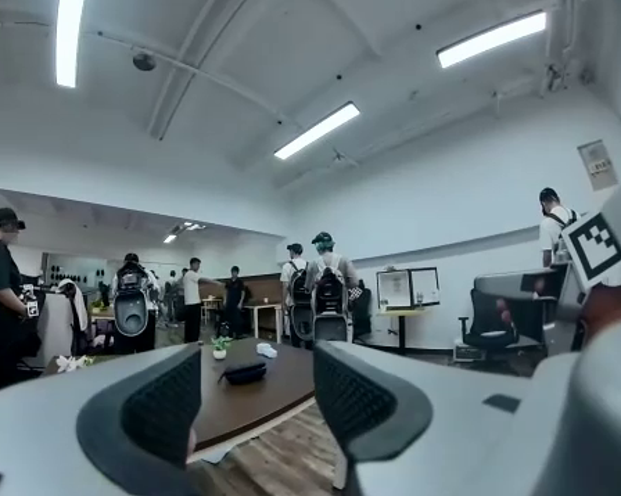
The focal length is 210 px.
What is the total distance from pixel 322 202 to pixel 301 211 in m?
0.505

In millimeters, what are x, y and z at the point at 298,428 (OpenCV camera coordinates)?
(-15, 1402, 1355)

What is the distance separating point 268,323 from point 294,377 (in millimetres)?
4308

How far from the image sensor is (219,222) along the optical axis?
10.316 feet

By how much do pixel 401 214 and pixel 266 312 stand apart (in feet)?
11.646

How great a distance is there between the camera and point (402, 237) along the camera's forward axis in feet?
10.304

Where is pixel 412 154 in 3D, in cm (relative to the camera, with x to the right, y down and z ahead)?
(161.8, -140.2, 305.7)

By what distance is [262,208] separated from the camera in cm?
391.0

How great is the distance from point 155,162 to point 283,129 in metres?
2.021

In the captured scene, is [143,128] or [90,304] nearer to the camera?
[90,304]

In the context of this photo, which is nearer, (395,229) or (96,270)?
(395,229)

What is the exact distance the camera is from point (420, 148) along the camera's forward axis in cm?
297.0

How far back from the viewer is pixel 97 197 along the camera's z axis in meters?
1.703

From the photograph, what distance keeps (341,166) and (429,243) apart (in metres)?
1.929

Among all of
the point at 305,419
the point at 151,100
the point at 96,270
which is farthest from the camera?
the point at 96,270

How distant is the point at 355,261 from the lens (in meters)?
3.599

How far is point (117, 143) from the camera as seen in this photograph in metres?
1.897

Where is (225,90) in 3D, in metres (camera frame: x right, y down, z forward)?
(-0.965, -1.997, 2.078)

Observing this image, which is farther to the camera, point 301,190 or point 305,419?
point 301,190

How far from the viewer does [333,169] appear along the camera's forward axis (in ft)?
12.330

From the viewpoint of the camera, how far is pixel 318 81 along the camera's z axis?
2.186 m

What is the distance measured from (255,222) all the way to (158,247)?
318.8 centimetres

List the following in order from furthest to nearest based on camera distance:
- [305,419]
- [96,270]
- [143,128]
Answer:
[96,270], [143,128], [305,419]
